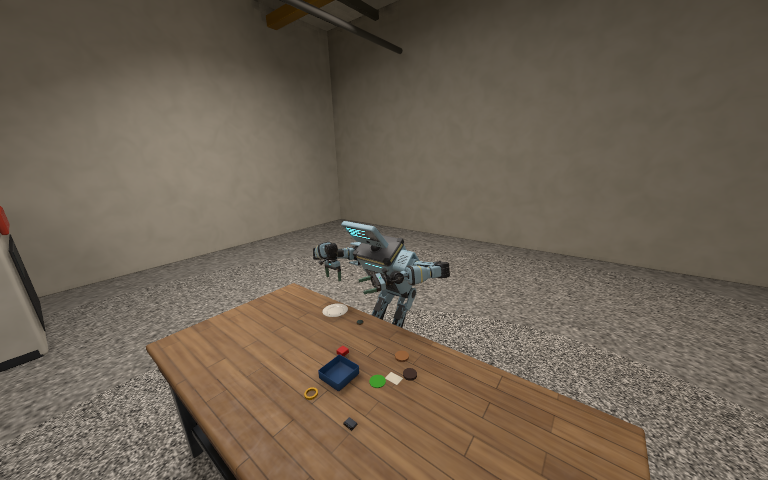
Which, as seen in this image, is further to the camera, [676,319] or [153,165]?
[153,165]

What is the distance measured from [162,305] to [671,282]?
7.106 metres

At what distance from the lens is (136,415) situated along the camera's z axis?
2123 millimetres

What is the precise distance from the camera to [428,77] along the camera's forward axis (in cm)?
584.2

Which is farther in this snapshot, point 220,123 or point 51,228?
point 220,123

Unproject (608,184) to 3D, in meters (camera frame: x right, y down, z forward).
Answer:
(3.624, -0.896, 4.481)

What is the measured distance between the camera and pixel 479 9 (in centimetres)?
497.7

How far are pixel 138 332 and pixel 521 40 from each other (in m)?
6.960

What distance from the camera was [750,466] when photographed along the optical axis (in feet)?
5.482

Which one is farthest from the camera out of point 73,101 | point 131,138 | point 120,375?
point 131,138

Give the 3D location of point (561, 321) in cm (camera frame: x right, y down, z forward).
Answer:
(200.8, 92.2, 314.0)

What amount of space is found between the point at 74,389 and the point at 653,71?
7540mm

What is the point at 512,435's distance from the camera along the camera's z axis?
3.359 ft

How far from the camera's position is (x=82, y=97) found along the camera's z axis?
4.068m

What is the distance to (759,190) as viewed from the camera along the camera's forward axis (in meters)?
3.577

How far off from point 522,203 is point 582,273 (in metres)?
1.635

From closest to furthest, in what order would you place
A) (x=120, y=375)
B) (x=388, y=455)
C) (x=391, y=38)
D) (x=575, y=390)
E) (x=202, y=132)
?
(x=388, y=455) → (x=575, y=390) → (x=120, y=375) → (x=202, y=132) → (x=391, y=38)

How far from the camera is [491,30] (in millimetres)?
4944

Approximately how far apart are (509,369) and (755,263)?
418.6 cm

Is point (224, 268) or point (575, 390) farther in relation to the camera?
point (224, 268)

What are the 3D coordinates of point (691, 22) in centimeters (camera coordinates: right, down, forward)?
(396.4, -280.4, 357.8)

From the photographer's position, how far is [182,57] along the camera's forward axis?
490.8 cm

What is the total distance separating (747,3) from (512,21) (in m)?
2.721
